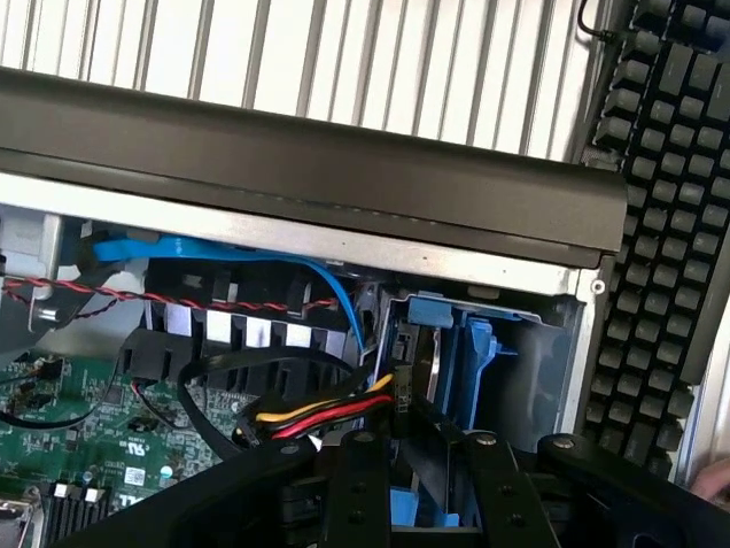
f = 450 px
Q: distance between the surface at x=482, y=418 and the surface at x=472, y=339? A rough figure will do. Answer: 6 centimetres.
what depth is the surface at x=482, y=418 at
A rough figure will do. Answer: 23 centimetres.
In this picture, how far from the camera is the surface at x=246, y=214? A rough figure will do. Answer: 16 centimetres.
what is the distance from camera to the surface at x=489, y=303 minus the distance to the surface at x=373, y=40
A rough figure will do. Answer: -16 centimetres.
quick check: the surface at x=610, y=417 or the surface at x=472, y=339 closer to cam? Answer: The surface at x=472, y=339.
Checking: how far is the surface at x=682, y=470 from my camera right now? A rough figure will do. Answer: 34 centimetres.
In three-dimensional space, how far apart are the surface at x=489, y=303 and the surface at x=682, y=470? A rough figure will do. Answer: 29 centimetres.
